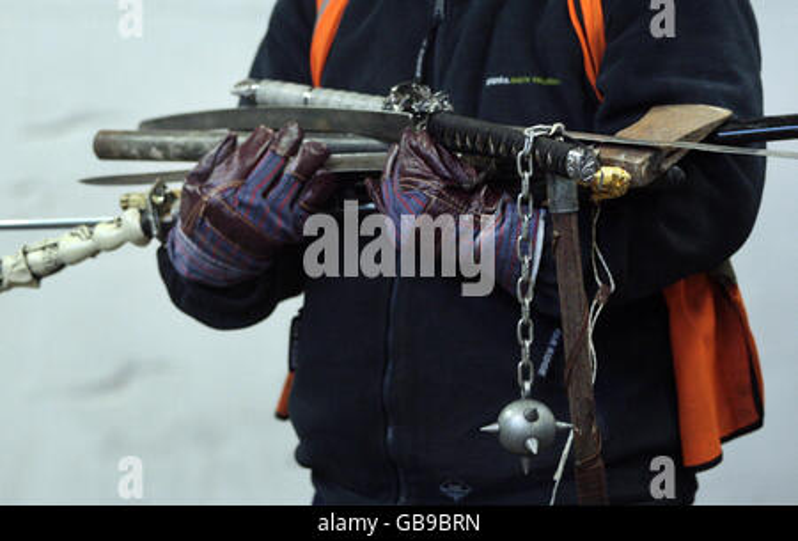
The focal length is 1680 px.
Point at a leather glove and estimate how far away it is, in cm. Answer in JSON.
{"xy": [454, 197], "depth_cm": 213.6}
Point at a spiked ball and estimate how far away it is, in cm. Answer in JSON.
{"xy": [525, 428], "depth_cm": 200.7}
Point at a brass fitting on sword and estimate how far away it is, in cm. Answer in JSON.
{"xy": [609, 183], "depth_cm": 196.1}
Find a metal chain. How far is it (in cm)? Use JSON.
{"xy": [527, 261], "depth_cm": 202.3}
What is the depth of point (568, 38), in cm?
221.1
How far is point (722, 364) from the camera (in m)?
2.368
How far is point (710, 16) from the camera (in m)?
2.127
